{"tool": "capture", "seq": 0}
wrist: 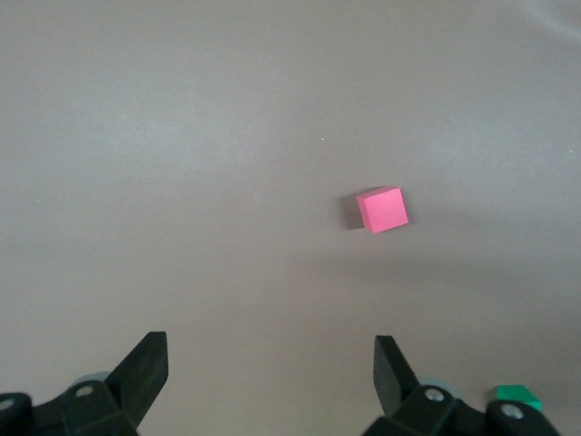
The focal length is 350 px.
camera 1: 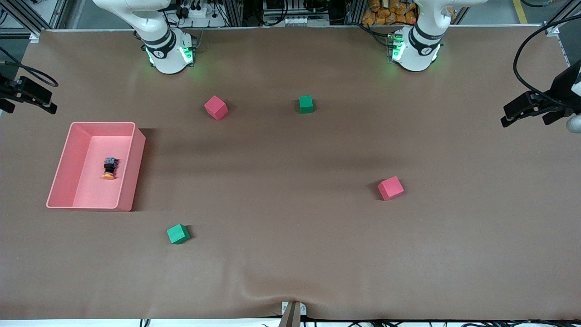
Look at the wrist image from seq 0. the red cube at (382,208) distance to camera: 0.559 m.
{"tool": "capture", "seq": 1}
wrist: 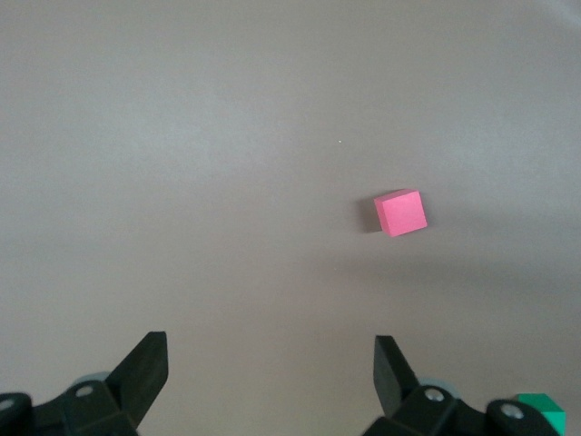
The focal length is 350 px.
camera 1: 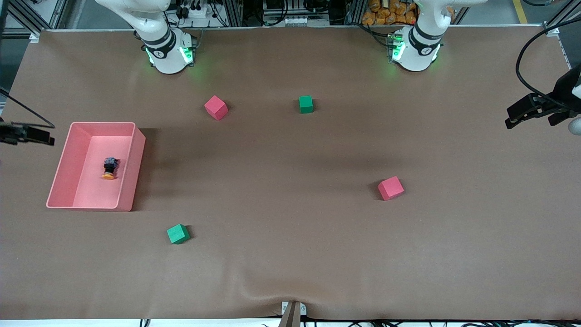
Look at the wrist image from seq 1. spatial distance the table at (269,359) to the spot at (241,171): 0.352 m.
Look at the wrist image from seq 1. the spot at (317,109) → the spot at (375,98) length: 0.096 m.
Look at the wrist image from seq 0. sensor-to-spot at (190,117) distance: 0.590 m.
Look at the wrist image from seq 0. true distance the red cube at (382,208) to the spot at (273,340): 0.314 m.
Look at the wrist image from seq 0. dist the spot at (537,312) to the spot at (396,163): 0.390 m.
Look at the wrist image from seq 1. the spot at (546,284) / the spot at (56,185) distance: 0.891 m.
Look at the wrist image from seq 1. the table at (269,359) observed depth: 0.659 m.
